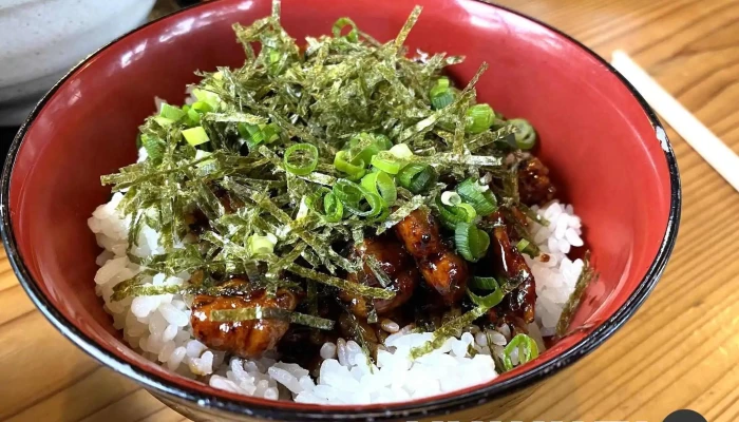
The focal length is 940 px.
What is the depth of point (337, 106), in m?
0.204
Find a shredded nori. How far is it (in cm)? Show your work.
Position in the image: (575, 296)
Edge pixels: (557, 338), (589, 252)
Span in pixels = sqrt((589 - 557)^2 + (338 - 252)^2) = 92 px
Physical span: about 1.9 cm
Depth = focal length * physical span / span in pixels = 940 * 1.9 / 92 = 19.4 cm
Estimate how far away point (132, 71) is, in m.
0.216
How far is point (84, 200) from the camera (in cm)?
20.3
